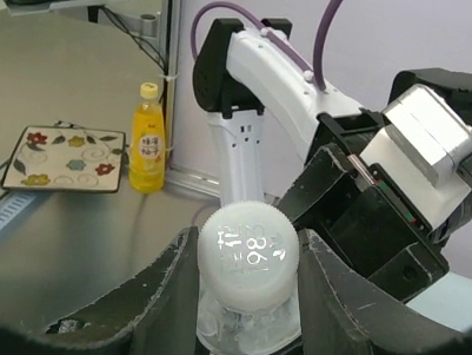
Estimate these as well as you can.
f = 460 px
Would the yellow drink bottle @ [147, 152] have to move leftward in the picture to reach its centre?
A: yes
B: no
B
Treated as a south-up map, would the yellow drink bottle @ [147, 152] lie to the north of the white cap @ [248, 240]?
A: yes
B: no
B
If the camera may only move in a straight line, which of the yellow drink bottle @ [147, 152] or the white cap @ [248, 240] is the longer trip to bump?
A: the yellow drink bottle
B: the white cap
A
If the rule is 'grab the white cap @ [248, 240] unless it is closer to the camera than the yellow drink bottle @ [147, 152]', should the white cap @ [248, 240] be grabbed?
A: no
B: yes
A
Suppose you stand behind the camera facing the same way. Which shoulder, right or left, is the floral tray @ [66, 158] farther from?
A: right
B: left
A
